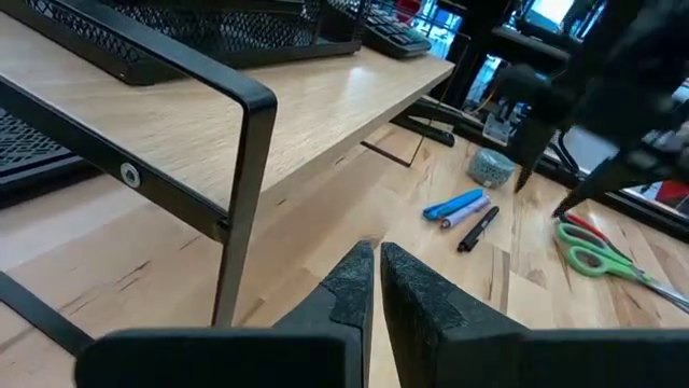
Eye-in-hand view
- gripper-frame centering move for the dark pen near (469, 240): 4.8 inches right, then 4.6 inches down
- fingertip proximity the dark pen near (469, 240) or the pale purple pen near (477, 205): the dark pen
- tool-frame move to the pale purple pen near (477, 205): 6.1 inches right, then 4.2 inches down, then 12.6 inches forward
